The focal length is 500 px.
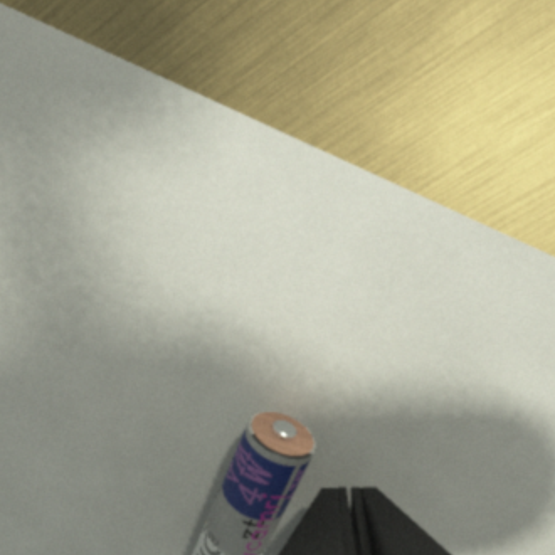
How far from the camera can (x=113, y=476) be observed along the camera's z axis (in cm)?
10.9

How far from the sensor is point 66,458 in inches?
4.27

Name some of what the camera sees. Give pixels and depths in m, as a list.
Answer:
- battery (244,517): 0.093 m

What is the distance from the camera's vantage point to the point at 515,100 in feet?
0.274

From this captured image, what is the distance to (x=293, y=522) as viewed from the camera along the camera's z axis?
110 mm

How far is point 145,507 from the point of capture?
0.111 metres

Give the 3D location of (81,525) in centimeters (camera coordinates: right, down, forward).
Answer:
(-4.6, 5.9, 11.4)

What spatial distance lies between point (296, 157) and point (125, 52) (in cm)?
3.1

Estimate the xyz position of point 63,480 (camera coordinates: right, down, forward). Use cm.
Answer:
(-4.8, 4.6, 11.0)

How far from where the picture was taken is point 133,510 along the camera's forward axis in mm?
112

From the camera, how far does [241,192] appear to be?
0.294ft

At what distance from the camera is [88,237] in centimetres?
9.4
